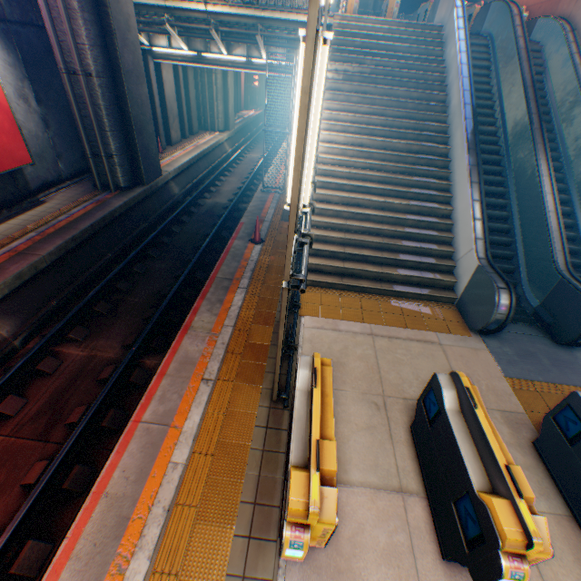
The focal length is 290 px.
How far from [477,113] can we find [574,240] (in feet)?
17.1

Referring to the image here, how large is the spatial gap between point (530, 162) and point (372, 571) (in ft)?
33.2

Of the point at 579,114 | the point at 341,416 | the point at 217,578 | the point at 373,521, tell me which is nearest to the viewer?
the point at 217,578

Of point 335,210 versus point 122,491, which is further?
point 335,210

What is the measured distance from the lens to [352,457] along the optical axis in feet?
14.1

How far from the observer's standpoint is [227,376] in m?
5.25

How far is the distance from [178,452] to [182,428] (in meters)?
0.35

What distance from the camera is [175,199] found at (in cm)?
1407

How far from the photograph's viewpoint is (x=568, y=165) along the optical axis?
30.0ft

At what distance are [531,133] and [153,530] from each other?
479 inches

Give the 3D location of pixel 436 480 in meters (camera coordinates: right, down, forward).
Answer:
(1.91, 2.49, 3.81)

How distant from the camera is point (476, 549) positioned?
2.94 metres

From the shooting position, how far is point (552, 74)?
403 inches

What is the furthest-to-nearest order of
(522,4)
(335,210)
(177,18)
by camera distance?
(522,4)
(177,18)
(335,210)

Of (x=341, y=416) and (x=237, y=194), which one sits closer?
(x=341, y=416)

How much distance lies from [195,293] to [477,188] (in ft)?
27.5

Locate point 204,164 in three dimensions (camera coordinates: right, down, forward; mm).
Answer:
(-5399, -7912, 18281)

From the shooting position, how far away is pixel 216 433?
4426 millimetres

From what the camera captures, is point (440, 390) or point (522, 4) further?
point (522, 4)

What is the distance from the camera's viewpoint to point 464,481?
3.25m

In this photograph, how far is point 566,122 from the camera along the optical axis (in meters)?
9.44

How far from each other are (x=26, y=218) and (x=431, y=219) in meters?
12.4

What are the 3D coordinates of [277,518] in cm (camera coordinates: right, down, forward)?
(-17, 288, 366)
